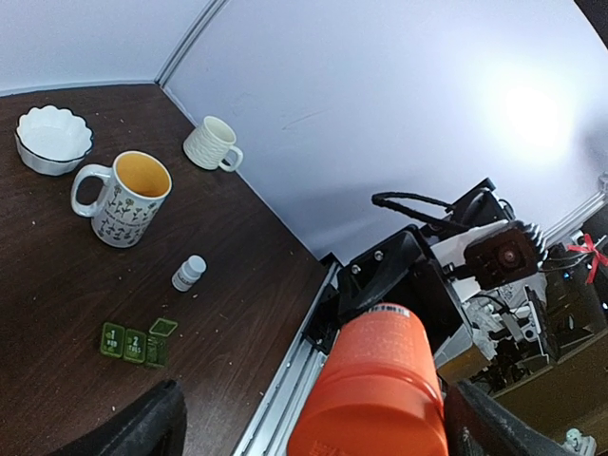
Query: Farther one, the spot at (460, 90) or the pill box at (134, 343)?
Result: spot at (460, 90)
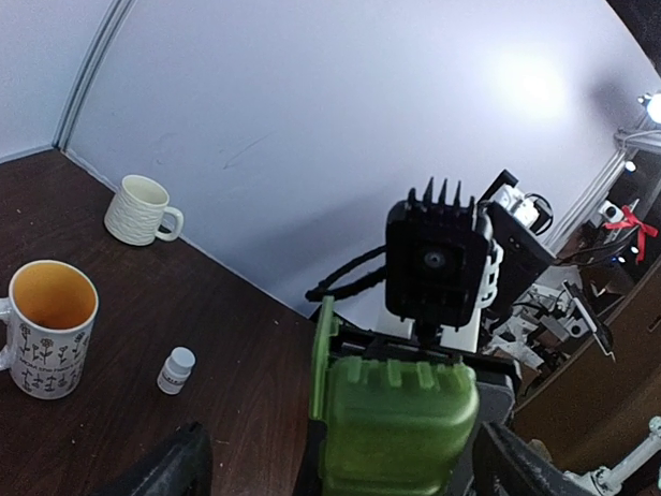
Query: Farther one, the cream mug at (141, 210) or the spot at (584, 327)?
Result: spot at (584, 327)
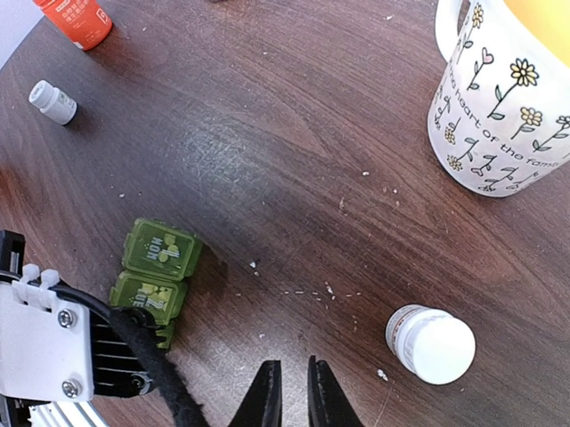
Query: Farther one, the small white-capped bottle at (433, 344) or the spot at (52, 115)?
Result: spot at (52, 115)
